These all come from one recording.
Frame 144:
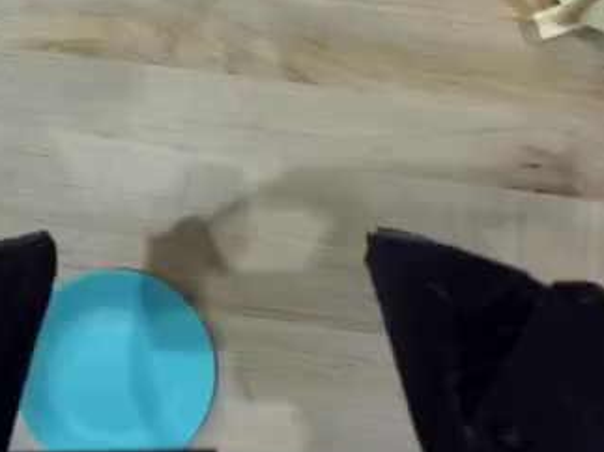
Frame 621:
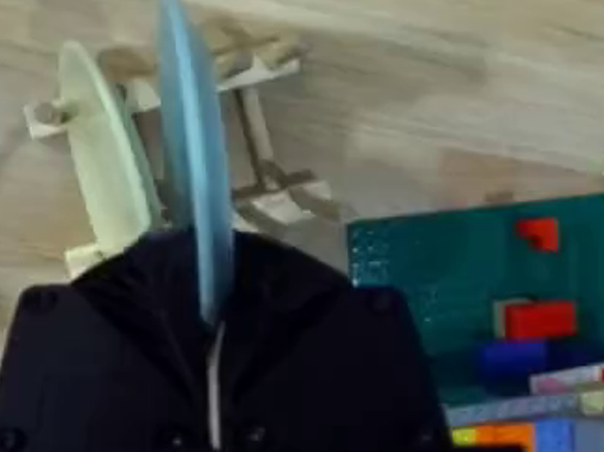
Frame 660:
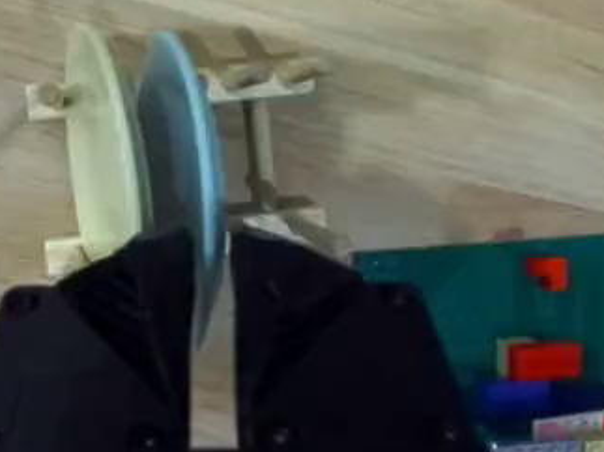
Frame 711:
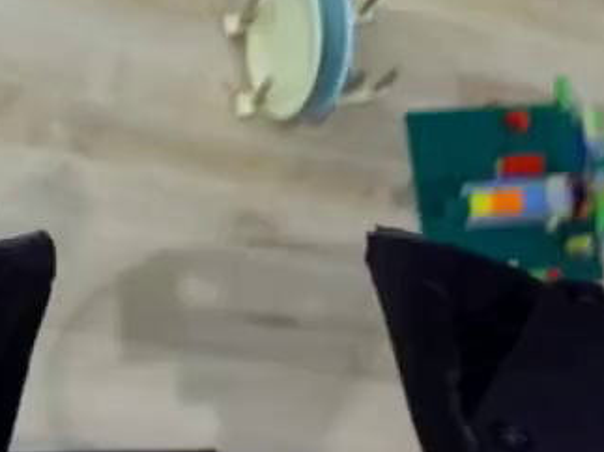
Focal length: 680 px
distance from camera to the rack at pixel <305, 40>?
The camera is 47.1 cm from the rack at pixel <305, 40>.
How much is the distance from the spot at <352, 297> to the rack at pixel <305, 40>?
About 21.2 cm, straight-line.
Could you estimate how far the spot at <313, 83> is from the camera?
The spot at <313, 83> sits about 47.7 cm away.
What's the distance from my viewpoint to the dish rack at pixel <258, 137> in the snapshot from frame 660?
That's 31.7 cm.
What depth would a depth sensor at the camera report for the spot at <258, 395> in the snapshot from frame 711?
It's 53.7 cm away.
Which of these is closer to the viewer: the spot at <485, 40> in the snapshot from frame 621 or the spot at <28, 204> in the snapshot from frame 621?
It's the spot at <28, 204> in the snapshot from frame 621.
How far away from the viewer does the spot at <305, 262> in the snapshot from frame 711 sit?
55.7 cm, roughly.
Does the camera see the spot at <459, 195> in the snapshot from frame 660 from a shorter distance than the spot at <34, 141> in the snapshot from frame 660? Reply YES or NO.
NO
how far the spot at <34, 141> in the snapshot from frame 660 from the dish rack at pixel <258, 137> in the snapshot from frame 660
~10.2 cm
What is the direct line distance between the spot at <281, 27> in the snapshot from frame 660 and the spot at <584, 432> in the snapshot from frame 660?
Roughly 22.4 cm in a straight line.
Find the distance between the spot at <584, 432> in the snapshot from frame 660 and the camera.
The depth is 31.9 cm.
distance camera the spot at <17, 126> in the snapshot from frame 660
That's 28.7 cm.
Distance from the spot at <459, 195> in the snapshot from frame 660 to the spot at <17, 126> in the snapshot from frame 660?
Close to 21.5 cm.
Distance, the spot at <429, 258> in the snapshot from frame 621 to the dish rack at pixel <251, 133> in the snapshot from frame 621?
It comes to 11.1 cm.
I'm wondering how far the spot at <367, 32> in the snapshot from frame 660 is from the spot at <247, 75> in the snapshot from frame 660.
I get 6.6 cm.
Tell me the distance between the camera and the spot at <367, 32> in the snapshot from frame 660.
About 33.0 cm from the camera.
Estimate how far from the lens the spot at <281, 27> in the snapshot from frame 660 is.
I'd say 31.7 cm.
